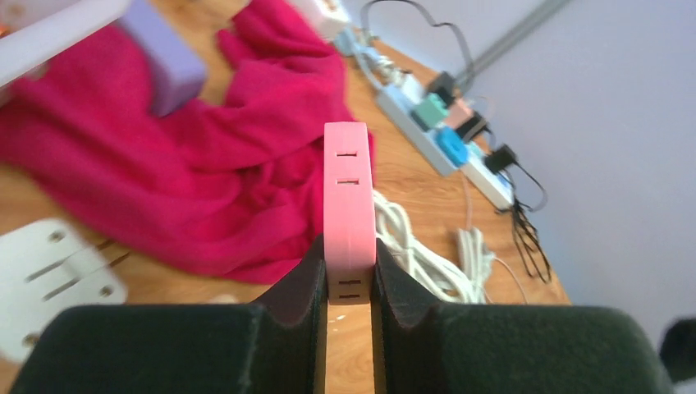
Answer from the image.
Which one's further back, the white adaptor or the pink plug?
=> The white adaptor
What is the longest dimension of the pink plug (cm)? Roughly is fine.
=> Approx. 7 centimetres
